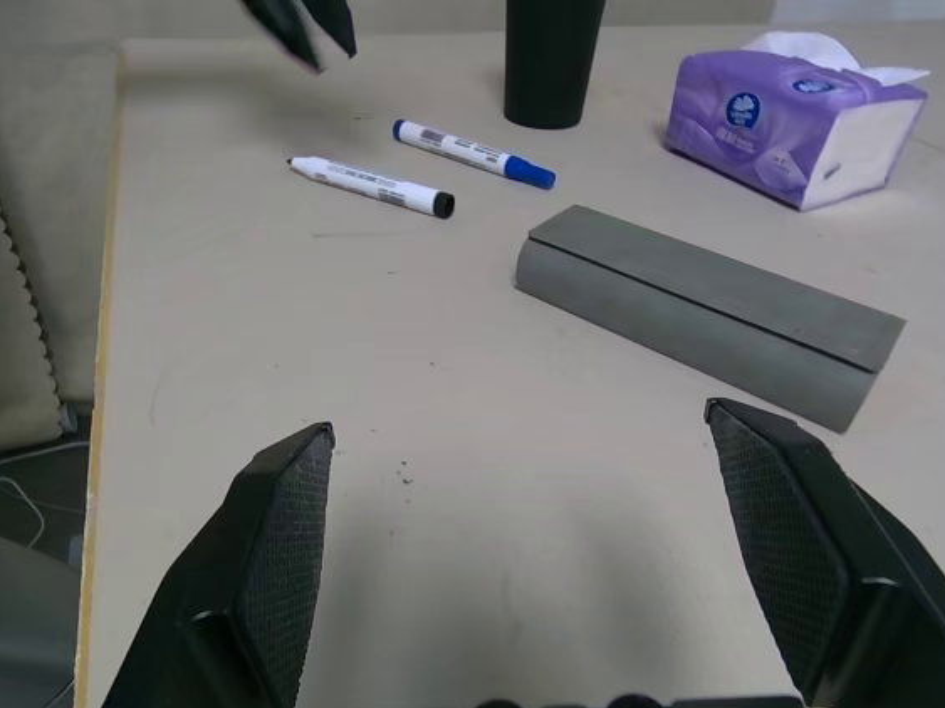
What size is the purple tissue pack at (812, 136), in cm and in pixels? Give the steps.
Real span ≈ 14.6 cm
Endpoints: (673, 104), (898, 157)
Span in pixels = √((898 - 673)² + (157 - 104)²) = 231 px
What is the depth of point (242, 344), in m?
0.272
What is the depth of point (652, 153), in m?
0.463
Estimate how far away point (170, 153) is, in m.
0.425
